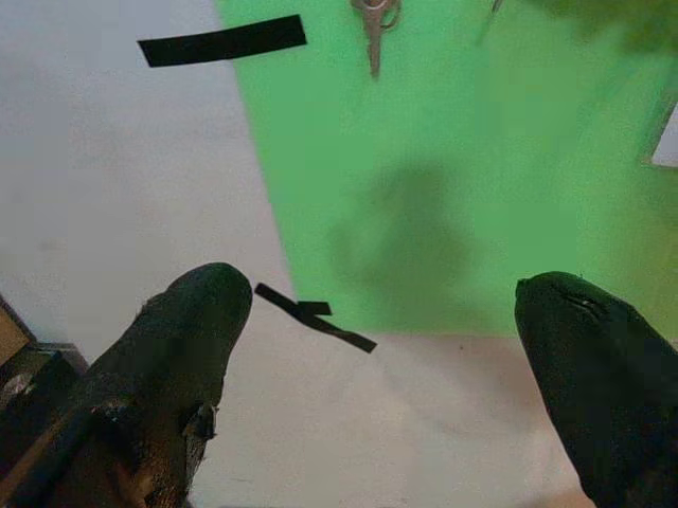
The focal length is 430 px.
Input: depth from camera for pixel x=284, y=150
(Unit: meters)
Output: 0.29
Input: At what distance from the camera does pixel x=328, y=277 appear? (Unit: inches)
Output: 14
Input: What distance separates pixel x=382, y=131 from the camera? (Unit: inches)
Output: 11
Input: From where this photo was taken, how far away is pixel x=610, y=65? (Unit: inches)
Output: 9
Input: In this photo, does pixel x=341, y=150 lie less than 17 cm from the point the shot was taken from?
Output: No
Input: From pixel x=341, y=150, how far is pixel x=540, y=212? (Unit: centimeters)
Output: 14
